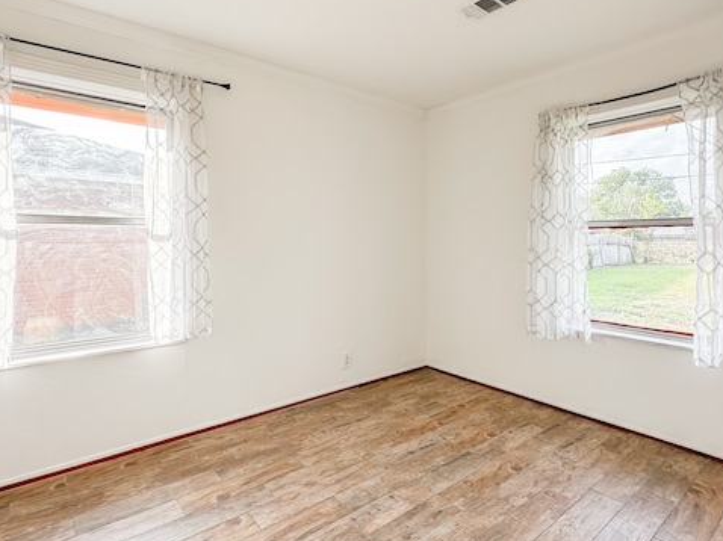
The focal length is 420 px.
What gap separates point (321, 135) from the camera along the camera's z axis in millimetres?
3327

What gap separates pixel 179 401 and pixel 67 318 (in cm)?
81

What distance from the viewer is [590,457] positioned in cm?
240

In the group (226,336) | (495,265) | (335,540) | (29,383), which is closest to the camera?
(335,540)

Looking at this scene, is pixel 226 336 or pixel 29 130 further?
pixel 226 336

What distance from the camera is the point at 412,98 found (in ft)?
12.1

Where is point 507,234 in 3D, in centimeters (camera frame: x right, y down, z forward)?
(118, -29, 335)

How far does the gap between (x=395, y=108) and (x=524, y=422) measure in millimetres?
2793

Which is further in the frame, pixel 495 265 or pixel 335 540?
pixel 495 265

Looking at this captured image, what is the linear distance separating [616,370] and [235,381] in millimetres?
2592

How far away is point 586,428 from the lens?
9.06 ft

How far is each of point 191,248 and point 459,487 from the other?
2.04m

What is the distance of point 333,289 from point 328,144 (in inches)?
45.7

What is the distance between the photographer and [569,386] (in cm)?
302

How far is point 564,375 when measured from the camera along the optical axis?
9.98 ft

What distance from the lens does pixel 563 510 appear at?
76.3 inches

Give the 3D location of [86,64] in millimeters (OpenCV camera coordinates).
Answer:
(-1477, -1119, 2366)

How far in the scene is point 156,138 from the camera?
255 cm

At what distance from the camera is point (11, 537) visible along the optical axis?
1.89m

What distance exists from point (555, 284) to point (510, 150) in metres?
1.14

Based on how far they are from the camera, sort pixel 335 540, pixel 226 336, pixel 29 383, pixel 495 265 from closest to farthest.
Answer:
pixel 335 540, pixel 29 383, pixel 226 336, pixel 495 265

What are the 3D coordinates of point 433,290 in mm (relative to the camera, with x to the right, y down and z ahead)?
(704, 195, 4051)
